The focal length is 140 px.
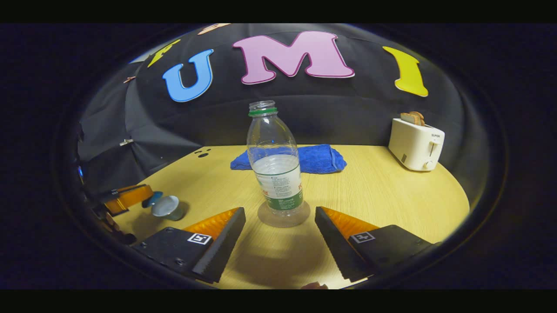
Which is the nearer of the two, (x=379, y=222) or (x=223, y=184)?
(x=379, y=222)

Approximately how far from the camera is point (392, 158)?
0.385 m

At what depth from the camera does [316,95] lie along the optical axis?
1.333ft

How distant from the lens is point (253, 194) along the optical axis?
1.099ft

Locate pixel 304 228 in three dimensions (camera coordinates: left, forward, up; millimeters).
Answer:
(-46, 222, -142)

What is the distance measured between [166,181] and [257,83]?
573mm

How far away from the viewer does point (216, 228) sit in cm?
9.9

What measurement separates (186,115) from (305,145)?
0.575 metres

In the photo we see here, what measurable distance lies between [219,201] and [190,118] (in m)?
0.481

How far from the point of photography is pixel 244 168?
45.7 cm

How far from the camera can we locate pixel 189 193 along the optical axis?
361mm

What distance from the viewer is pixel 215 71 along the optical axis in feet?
1.234

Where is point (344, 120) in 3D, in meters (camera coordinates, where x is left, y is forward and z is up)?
(-0.240, 0.450, 0.163)

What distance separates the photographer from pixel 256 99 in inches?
17.88

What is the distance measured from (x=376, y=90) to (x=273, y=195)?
491 mm

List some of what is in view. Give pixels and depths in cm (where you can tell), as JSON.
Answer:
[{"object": "translucent round coaster", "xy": [284, 216], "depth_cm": 24.0}, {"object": "white toaster", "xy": [417, 143]}, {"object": "folded blue towel", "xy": [304, 158], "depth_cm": 44.7}, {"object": "uncovered teacup", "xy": [167, 206]}, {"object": "uncapped clear water bottle", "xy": [276, 169]}]

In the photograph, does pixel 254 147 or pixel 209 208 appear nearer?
pixel 254 147

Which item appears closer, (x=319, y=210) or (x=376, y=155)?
(x=319, y=210)
